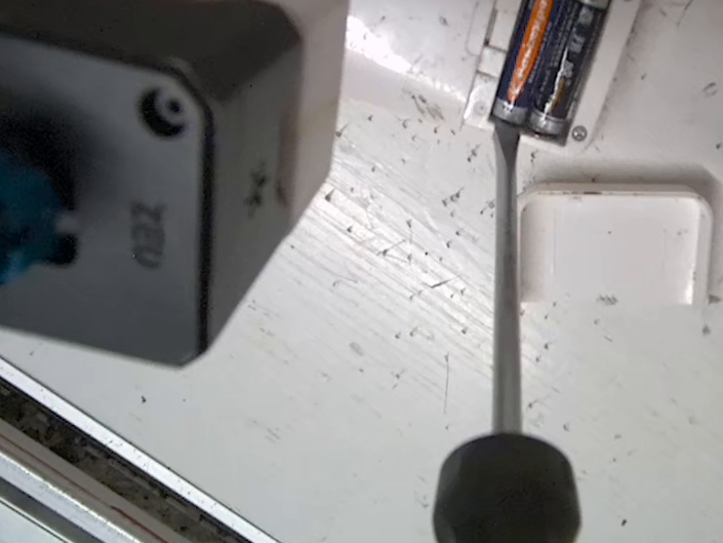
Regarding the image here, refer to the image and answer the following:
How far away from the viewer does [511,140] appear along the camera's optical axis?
0.575 ft

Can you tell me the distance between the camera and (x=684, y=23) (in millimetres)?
167

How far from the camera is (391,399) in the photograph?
23.4 centimetres

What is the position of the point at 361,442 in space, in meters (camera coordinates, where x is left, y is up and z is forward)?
(-0.003, -0.053, 0.244)

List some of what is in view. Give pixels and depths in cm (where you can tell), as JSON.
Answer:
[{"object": "screwdriver", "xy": [504, 321]}, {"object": "detached cover", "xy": [614, 233], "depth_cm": 19.3}]

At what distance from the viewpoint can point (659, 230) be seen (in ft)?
0.62

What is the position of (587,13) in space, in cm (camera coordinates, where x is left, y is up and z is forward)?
(-5.6, 6.0, 16.0)

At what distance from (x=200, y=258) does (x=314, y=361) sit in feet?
0.55

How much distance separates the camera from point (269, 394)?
24.5cm

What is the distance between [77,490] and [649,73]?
23.8 centimetres

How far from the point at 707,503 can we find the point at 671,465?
0.02 meters

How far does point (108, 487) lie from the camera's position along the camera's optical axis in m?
0.28

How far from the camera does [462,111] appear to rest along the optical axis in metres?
0.18

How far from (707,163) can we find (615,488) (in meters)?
0.11

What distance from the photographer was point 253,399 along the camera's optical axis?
24.7 cm

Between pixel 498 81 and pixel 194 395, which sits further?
pixel 194 395

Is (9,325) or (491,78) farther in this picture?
(491,78)

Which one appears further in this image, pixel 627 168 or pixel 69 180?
pixel 627 168
